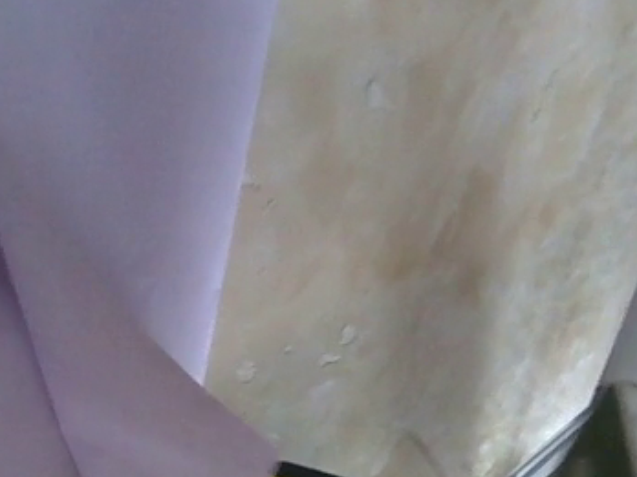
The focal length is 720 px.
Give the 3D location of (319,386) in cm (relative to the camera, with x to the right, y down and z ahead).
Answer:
(0.0, 4.5, 21.9)

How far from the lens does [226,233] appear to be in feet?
0.53

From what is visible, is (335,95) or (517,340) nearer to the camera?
(335,95)

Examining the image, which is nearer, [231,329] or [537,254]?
[231,329]

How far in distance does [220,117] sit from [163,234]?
0.03 meters

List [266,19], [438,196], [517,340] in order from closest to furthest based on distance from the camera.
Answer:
[266,19] → [438,196] → [517,340]

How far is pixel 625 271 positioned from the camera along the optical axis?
52.1 centimetres

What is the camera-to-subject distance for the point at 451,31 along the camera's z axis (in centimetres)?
21.2

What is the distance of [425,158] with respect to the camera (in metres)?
0.23

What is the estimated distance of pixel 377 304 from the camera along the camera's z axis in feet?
0.76

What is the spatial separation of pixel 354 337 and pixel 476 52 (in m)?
0.09

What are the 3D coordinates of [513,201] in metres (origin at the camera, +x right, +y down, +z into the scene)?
(0.076, -0.014, 0.299)

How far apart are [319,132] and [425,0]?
49 millimetres

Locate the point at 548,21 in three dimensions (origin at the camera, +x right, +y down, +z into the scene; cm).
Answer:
(7.7, -7.4, 26.6)

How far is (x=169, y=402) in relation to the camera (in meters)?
0.13

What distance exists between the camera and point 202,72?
0.457 feet

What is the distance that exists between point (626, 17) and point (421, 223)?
16.1 cm

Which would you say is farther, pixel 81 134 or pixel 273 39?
pixel 273 39

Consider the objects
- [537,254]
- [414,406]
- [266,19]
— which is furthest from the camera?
[537,254]

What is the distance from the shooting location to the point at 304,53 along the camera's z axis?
16.3cm

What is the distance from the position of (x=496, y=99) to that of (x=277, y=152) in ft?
0.38

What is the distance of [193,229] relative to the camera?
151 mm
